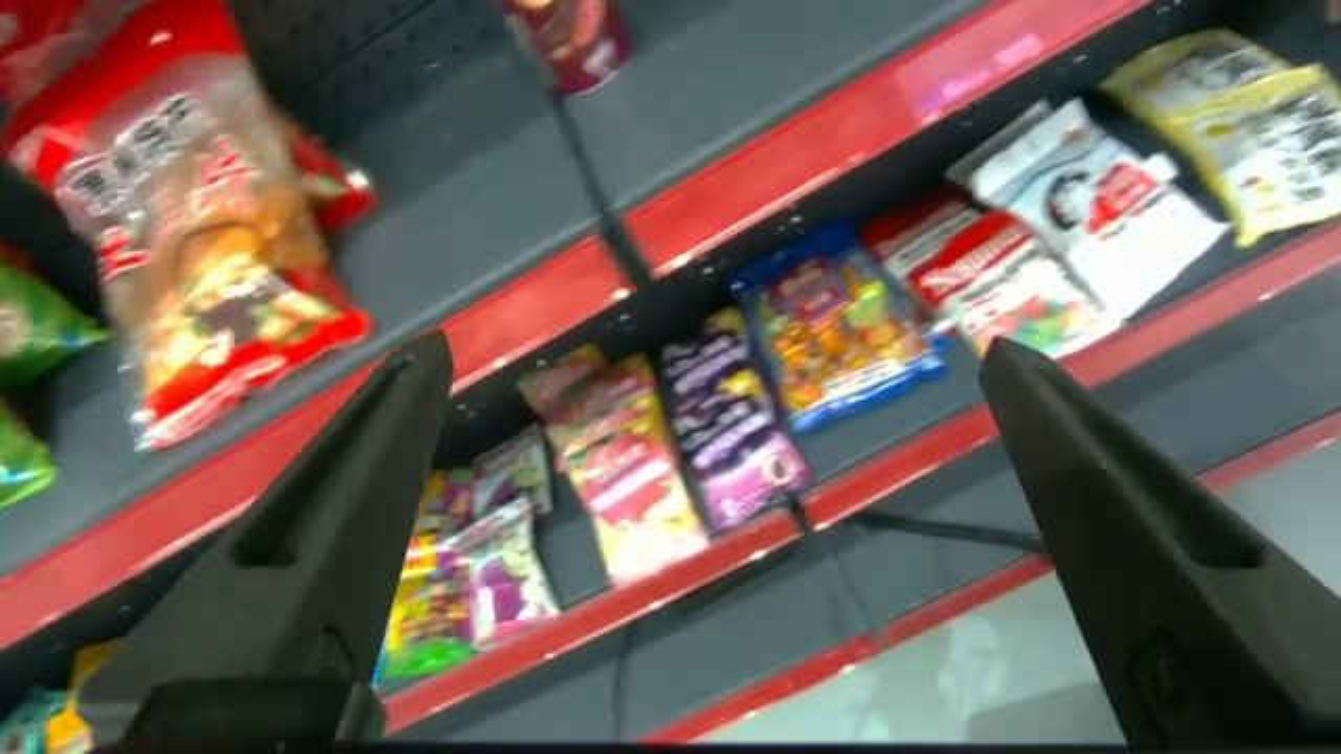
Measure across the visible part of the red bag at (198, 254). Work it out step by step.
Real size ≈ 25.6 cm
Edge pixels: (105, 40), (256, 388)
Size in the image = √((256 - 105)² + (388 - 40)²) = 379 px
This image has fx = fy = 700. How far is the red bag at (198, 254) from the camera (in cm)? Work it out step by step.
Distance from the camera = focal length × real size / size in the image = 700 × 25.6 / 379 = 47.3 cm
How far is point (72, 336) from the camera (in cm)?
58.1
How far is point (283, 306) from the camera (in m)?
0.42
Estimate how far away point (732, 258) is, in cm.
82.3
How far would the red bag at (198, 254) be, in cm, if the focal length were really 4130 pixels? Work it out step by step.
Distance from the camera = focal length × real size / size in the image = 4130 × 25.6 / 379 = 279.0 cm
